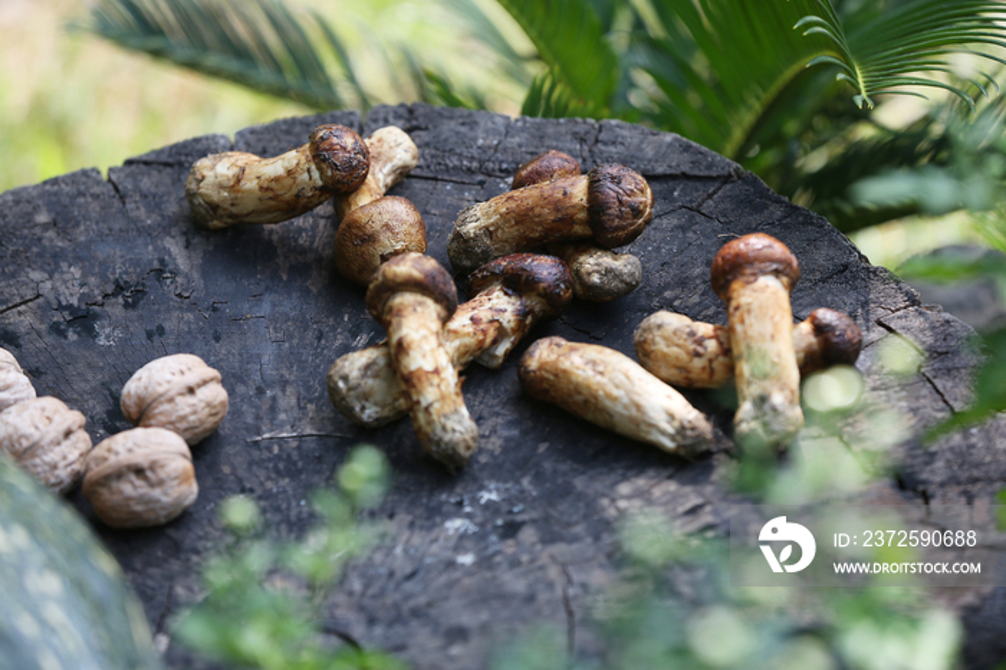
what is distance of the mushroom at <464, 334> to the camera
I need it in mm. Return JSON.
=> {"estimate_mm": 384}
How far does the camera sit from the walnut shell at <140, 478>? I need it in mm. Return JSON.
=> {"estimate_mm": 342}
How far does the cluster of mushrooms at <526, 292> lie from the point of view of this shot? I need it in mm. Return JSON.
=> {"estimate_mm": 398}
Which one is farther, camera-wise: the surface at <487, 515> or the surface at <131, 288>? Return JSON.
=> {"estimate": "surface at <131, 288>"}
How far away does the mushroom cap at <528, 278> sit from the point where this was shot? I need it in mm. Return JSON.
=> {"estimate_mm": 396}
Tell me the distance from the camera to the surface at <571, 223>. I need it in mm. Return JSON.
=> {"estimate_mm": 408}
